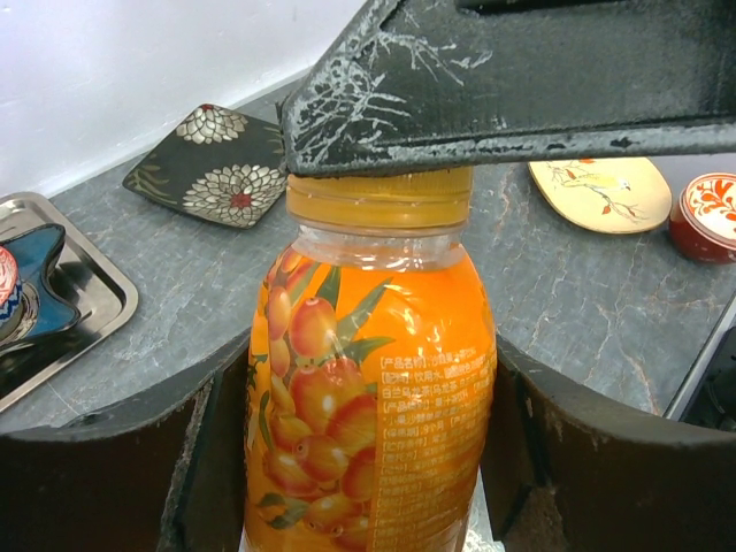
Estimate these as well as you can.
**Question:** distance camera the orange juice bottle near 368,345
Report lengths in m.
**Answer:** 0.082 m

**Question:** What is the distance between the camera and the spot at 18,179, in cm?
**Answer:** 55.9 cm

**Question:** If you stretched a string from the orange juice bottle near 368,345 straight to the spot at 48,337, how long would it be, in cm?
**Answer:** 47.5 cm

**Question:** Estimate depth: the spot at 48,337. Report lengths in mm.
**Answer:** 434 mm

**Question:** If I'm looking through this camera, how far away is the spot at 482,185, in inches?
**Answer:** 25.3 in

